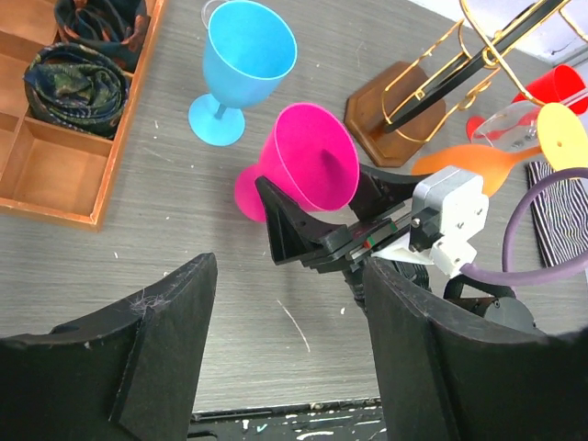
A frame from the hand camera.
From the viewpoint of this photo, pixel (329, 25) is 59.5 cm away.
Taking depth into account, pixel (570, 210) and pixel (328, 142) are 66.4 cm apart.
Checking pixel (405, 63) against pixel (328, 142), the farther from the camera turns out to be pixel (405, 63).
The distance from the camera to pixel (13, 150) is 34.0 cm.
